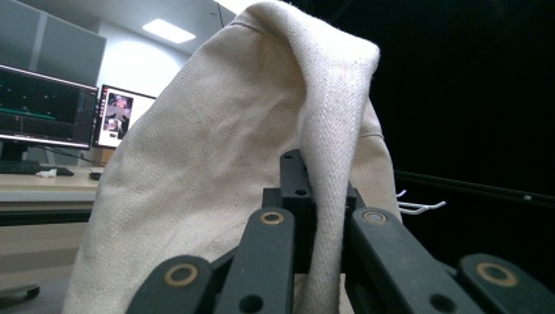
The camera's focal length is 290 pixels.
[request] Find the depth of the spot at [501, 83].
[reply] 0.91 m
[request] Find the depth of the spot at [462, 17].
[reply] 1.00 m
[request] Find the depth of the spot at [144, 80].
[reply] 4.13 m
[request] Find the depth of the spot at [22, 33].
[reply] 1.82 m
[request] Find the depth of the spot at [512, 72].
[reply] 0.89 m
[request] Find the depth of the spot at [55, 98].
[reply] 1.57 m
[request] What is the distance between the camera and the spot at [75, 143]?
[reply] 1.64 m
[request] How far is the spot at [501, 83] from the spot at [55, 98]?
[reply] 2.07 m
